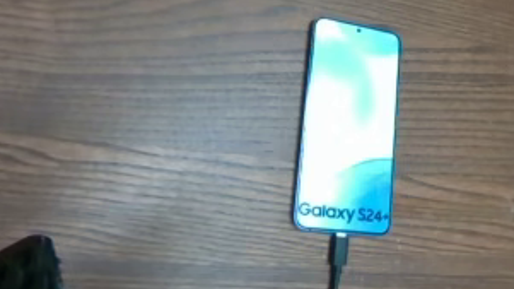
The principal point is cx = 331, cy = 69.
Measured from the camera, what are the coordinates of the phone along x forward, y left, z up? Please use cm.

(42.0, -1.5, -3.7)

